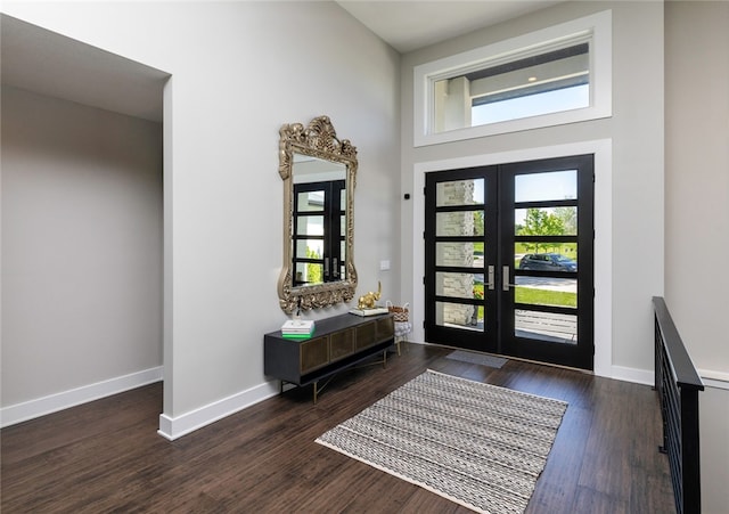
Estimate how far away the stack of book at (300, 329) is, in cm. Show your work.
Endpoints: (280, 329), (314, 329)
Physical span ≈ 29.0 cm
Span in the image = 314 - 280 = 34 px
Focal length ≈ 380 px
Distance from the camera = focal length * physical span / span in the image = 380 * 29.0 / 34 = 324.1 cm
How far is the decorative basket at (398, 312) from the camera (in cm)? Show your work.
Endpoints: (385, 304), (409, 304)
Physical span ≈ 30.1 cm
Span in the image = 409 - 385 = 24 px
Distance from the camera = focal length * physical span / span in the image = 380 * 30.1 / 24 = 476.6 cm
